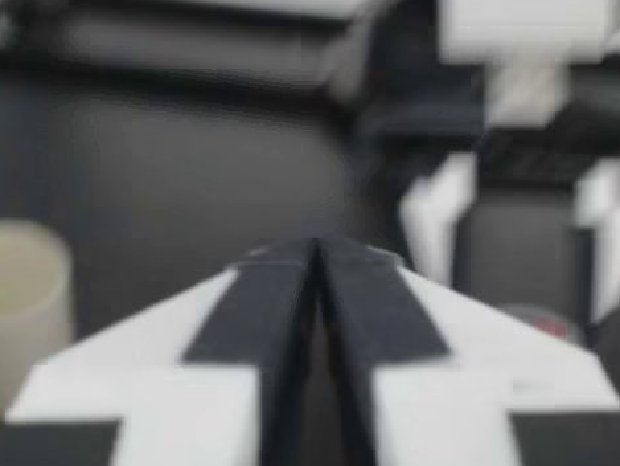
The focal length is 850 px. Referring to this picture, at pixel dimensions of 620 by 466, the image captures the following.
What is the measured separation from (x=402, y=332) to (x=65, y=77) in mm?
694

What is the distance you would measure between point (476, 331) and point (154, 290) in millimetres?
463

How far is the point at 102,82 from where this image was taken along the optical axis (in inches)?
28.28

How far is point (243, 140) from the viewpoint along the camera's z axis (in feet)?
2.171

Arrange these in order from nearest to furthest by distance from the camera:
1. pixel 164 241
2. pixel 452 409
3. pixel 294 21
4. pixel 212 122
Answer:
pixel 452 409 → pixel 164 241 → pixel 212 122 → pixel 294 21

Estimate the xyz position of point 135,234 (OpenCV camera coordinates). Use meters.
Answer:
(-0.116, 0.001, 0.563)

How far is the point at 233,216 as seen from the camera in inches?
23.10

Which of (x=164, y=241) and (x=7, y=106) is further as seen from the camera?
(x=7, y=106)

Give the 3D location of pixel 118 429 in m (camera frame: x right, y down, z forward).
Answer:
(-0.014, 0.014, 0.060)

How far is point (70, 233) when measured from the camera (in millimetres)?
560

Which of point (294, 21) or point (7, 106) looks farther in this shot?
point (294, 21)

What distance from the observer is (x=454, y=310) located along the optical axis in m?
0.083

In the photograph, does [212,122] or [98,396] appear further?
[212,122]

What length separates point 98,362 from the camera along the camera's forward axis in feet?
0.231

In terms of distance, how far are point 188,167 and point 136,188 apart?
1.75 inches

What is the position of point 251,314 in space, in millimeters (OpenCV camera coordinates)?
(-6, 8, 83)

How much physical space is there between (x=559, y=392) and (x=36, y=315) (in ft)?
1.246

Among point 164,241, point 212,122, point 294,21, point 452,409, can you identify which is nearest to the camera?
point 452,409

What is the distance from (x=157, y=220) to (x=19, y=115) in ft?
0.589

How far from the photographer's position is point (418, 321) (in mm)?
80

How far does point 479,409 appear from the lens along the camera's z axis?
0.061 meters

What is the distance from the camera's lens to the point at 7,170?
611 mm

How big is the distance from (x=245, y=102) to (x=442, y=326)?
2.117 feet
